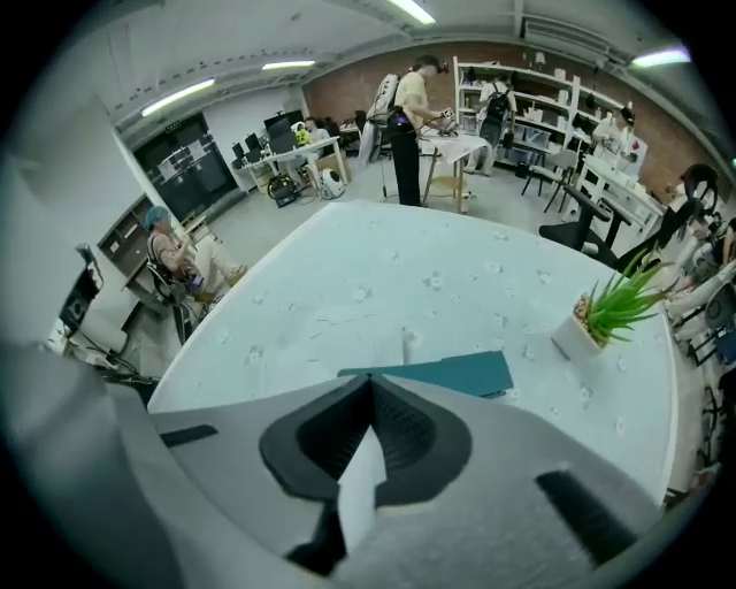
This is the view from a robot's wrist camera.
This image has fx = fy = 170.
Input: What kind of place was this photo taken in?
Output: An indoor workshop or lab
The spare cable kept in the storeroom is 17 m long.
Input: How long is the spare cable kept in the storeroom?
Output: 17 m
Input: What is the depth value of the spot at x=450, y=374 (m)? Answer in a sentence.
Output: The distance between the lens and the spot at x=450, y=374 is 0.10 m.
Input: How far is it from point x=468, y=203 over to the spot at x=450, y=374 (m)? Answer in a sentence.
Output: From point x=468, y=203 to the spot at x=450, y=374 it is 2.16 m.
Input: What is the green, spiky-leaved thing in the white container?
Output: A potted plant
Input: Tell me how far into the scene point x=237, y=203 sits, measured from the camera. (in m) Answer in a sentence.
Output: Along the camera's viewing axis, point x=237, y=203 is 3.60 m out.
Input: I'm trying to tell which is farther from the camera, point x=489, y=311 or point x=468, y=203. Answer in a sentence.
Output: Ranking point x=489, y=311 and point x=468, y=203 by depth, the farther comes out as point x=468, y=203.
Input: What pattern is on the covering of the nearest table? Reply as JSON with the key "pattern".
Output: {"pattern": "small scattered flowers"}
